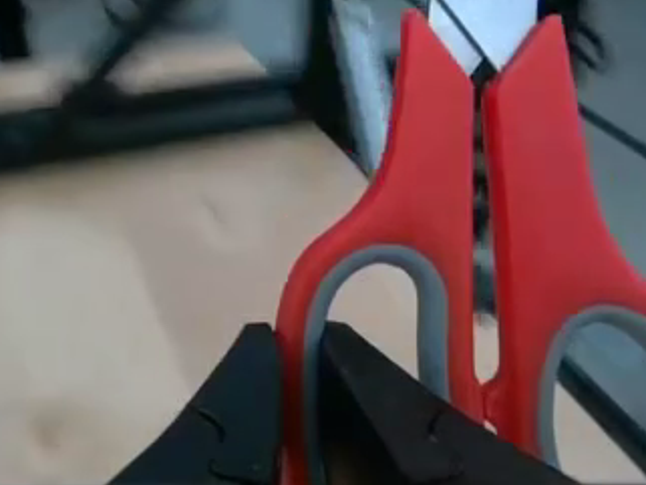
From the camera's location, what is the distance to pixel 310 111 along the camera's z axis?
535 mm

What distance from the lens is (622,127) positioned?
2.37 metres

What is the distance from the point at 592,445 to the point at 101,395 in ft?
0.79

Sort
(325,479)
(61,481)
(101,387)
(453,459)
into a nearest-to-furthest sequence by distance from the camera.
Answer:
(453,459), (325,479), (61,481), (101,387)

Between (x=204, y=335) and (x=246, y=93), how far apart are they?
0.25 metres

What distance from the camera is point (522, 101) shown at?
0.10 m

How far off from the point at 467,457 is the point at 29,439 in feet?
0.91

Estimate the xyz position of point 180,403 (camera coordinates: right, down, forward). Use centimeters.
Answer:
(-7.1, 7.9, 31.6)

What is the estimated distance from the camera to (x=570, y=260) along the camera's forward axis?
103 mm

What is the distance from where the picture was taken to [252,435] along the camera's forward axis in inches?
2.66

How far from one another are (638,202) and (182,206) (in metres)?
1.93

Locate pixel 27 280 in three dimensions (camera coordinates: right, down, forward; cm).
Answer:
(-17.4, 2.3, 36.4)

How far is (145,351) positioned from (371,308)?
0.432ft

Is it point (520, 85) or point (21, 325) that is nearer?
point (520, 85)

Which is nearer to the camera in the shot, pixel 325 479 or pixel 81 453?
pixel 325 479

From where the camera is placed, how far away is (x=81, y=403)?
307 millimetres

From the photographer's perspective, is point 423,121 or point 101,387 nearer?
point 423,121

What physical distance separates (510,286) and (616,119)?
254.3 centimetres

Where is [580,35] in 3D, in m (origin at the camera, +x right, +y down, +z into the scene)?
(0.236, -0.193, 0.641)

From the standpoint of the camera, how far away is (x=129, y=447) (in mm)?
294

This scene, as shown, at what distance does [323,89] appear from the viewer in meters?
0.52

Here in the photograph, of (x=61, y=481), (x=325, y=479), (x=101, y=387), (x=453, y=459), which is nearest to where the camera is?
(x=453, y=459)

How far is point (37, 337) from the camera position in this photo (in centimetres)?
33.3
